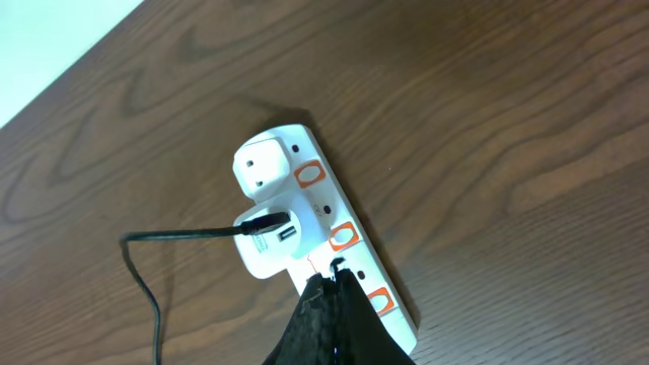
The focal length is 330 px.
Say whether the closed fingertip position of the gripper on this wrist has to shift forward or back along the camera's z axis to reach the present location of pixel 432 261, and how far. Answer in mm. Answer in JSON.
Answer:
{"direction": "forward", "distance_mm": 155}

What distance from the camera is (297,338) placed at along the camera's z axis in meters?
0.062

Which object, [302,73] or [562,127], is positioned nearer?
[562,127]

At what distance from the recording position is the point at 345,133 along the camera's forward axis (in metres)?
0.274

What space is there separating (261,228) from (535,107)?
0.676ft

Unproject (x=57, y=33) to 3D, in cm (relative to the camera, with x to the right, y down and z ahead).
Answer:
(-27.6, -15.4, 34.1)

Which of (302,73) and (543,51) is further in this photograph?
(302,73)

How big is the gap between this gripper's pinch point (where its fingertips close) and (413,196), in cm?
17.7

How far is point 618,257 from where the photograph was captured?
0.694 feet

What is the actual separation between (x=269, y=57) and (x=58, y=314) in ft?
1.259

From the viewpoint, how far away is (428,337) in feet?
0.819

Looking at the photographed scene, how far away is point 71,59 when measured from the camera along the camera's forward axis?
14.84 inches

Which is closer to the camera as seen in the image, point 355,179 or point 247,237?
point 247,237

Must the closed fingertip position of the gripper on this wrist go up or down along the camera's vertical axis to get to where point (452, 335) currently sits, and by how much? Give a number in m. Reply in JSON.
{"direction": "down", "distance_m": 0.080}

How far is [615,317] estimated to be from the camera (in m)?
0.212

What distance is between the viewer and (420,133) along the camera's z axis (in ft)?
0.835

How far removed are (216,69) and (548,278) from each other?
32.3cm

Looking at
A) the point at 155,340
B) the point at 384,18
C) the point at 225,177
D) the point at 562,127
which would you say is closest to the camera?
the point at 562,127

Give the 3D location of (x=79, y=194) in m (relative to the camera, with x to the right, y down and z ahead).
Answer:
(-0.277, 0.015, 0.374)

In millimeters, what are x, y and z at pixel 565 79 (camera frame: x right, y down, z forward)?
(168, -70, 224)

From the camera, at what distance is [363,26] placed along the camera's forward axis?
0.883 feet

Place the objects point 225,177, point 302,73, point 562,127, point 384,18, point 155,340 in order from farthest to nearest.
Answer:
point 155,340 → point 225,177 → point 302,73 → point 384,18 → point 562,127

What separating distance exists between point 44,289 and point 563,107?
1.821 ft

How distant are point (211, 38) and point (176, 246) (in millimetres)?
208

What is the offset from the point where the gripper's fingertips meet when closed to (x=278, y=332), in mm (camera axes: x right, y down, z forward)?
(-38, 99, 195)

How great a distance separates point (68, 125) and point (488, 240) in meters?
0.455

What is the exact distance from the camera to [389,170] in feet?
0.857
